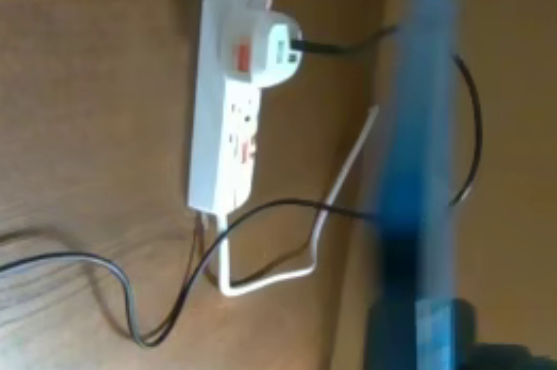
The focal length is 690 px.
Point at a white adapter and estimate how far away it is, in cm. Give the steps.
Location: (247, 56)
Opposite edges: (199, 64), (294, 71)
Size in pixels = √((294 − 199)² + (71 − 64)²) = 95 px
Physical size ≈ 6.6 cm
Depth = focal length × physical size ÷ size in pixels = 690 × 6.6 ÷ 95 = 47.9 cm
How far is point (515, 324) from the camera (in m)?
0.856
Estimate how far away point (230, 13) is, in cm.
46.2
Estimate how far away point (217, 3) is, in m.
0.467
